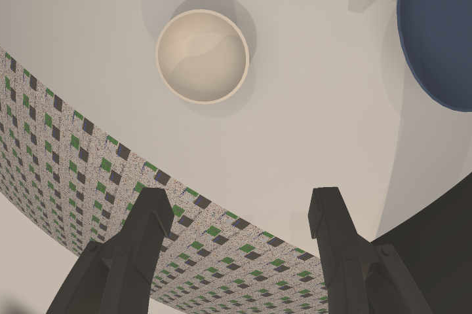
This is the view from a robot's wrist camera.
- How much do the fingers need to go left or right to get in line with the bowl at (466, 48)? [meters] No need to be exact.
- Right by 0.24 m.
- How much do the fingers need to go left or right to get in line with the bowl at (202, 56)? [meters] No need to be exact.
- Left by 0.05 m.
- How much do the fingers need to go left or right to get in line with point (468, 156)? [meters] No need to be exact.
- Right by 0.31 m.
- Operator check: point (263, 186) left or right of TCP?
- Right.
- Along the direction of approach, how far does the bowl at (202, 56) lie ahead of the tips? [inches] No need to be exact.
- Around 7 in.
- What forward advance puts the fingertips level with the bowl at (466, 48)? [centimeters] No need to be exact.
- Around 14 cm.
